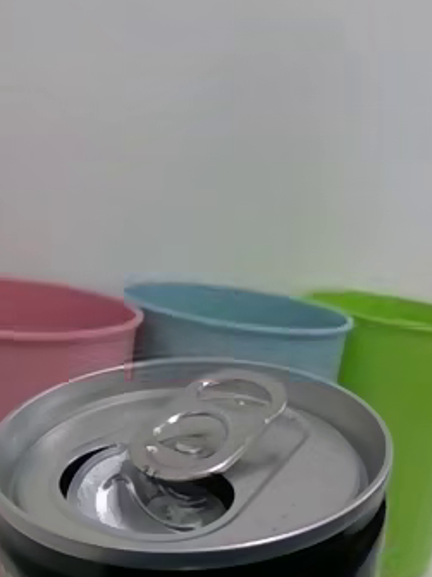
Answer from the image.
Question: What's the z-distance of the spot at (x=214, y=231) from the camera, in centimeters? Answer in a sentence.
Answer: In this image, the depth of the spot at (x=214, y=231) is roughly 56.2 cm.

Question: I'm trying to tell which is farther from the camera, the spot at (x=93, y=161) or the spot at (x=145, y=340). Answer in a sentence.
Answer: Looking at the spot at (x=93, y=161) and the spot at (x=145, y=340), the one further back is the spot at (x=93, y=161).

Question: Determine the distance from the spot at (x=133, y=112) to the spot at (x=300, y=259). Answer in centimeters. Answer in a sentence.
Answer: Between the spot at (x=133, y=112) and the spot at (x=300, y=259), the distance is 20.1 cm.

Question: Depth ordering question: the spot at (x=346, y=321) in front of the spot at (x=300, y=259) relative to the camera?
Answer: yes

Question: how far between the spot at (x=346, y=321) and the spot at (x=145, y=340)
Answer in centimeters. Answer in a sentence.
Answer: Taking depth into account, the spot at (x=346, y=321) and the spot at (x=145, y=340) are 14.3 cm apart.

